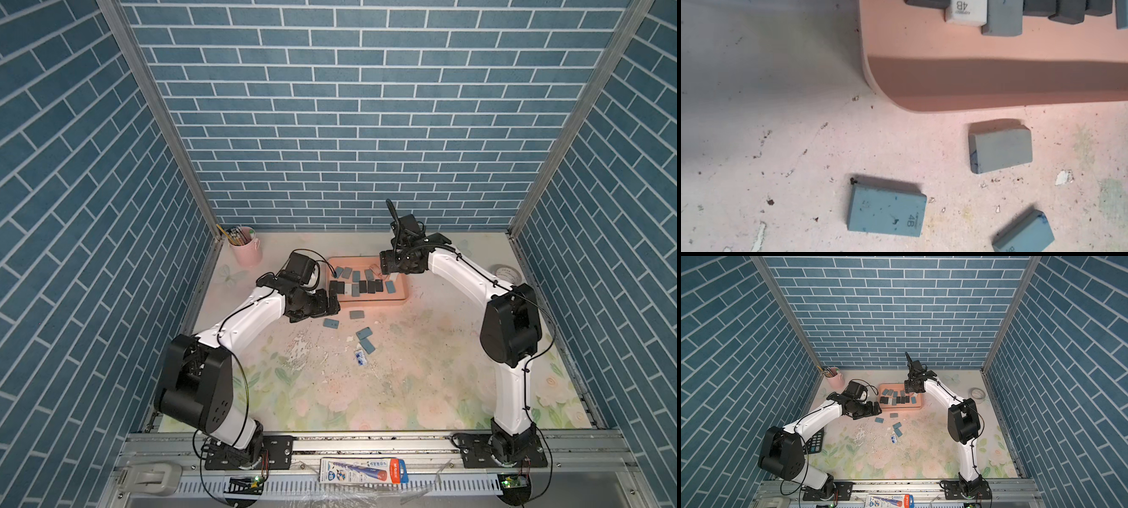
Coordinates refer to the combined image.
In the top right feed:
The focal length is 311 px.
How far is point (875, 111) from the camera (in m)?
0.181
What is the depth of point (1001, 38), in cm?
20.5
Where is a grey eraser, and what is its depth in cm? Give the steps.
Location: (1001, 146)
Edges: (998, 131), (1003, 167)
Size in pixels = sqrt((1003 - 998)**2 + (167 - 131)**2) = 36 px
Actual size ~ 2.3 cm
Depth = focal length * actual size / size in pixels = 311 * 2.3 / 36 = 19.9 cm
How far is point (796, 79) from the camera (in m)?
0.164
